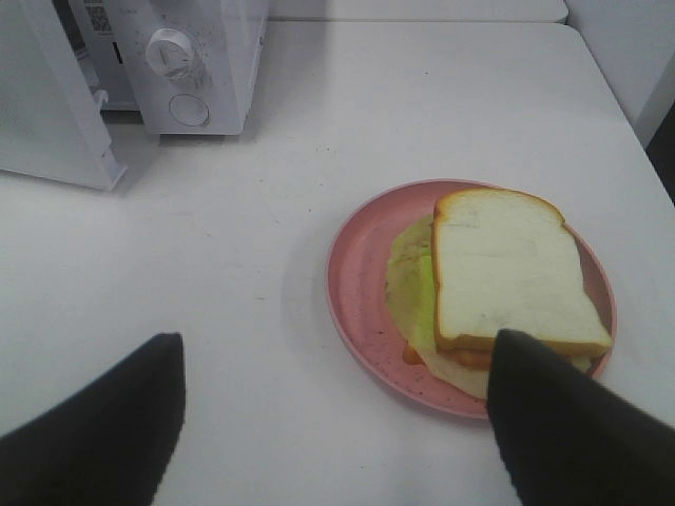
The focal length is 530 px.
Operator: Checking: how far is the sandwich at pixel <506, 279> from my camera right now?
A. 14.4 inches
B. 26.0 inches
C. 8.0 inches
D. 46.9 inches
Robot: A
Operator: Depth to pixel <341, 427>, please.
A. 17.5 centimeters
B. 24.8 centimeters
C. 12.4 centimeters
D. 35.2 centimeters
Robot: D
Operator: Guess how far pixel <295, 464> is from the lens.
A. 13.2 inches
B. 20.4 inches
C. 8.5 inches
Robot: A
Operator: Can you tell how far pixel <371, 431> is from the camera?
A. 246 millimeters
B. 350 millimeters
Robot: B
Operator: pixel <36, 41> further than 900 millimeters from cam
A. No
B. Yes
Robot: A
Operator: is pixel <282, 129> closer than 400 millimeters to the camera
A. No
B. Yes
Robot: A
